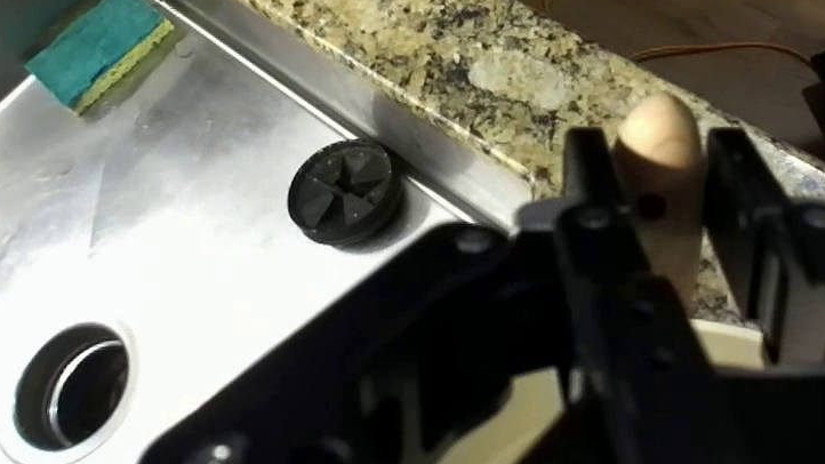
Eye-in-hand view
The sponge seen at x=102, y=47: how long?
11.4 cm.
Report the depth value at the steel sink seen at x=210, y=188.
67.6 cm.
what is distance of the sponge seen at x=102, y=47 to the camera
73.6 cm.
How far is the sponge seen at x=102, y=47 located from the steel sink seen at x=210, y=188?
17.6 cm.
